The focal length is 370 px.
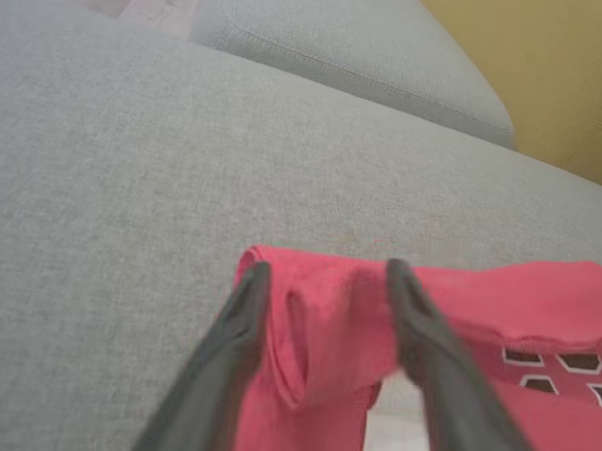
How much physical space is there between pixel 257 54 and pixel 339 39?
0.128m

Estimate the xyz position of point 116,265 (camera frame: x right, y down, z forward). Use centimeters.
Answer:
(-7.5, 1.6, 15.3)

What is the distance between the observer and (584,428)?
0.157 meters

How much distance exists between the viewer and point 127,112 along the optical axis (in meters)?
0.222

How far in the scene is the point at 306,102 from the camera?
30.9 centimetres

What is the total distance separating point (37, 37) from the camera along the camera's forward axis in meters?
0.254

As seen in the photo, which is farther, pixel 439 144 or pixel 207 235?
pixel 439 144

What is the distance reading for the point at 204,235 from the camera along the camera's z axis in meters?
0.176

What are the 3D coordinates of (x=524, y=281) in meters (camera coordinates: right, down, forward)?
(0.130, 0.033, 0.202)

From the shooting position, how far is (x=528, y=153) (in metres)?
0.656

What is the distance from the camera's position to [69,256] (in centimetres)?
15.0

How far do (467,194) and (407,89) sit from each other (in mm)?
323

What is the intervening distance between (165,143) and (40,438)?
0.150 m

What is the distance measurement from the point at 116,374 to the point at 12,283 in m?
0.052

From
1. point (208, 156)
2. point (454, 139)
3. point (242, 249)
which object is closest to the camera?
point (242, 249)

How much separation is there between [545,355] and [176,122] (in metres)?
0.252

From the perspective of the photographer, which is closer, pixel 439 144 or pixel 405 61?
pixel 439 144

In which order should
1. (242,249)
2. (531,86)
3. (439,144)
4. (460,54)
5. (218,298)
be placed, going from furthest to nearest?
(460,54), (531,86), (439,144), (242,249), (218,298)

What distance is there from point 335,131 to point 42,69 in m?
0.191

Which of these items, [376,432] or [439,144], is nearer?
[376,432]

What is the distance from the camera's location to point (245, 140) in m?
0.237

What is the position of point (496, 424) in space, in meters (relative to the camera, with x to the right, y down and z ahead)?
(0.033, 0.034, 0.058)

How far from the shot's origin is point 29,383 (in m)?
0.118
